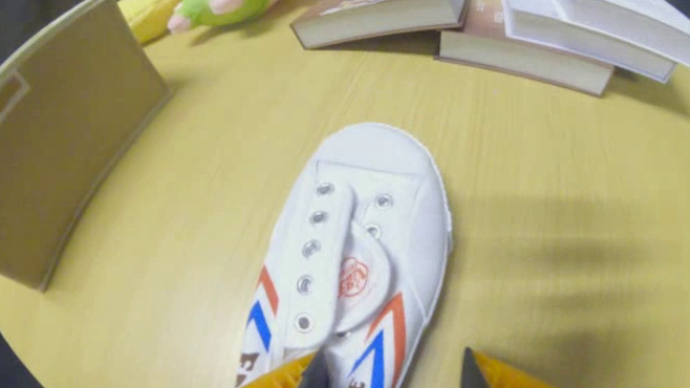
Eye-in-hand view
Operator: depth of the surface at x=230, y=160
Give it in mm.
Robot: 274
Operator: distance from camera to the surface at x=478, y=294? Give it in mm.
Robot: 179
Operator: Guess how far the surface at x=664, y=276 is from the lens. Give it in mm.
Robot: 152
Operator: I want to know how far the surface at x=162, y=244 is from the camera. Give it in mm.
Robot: 241
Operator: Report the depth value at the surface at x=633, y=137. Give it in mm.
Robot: 214
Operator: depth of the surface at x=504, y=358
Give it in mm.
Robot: 154
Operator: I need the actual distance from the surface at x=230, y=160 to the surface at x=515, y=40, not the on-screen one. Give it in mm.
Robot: 269
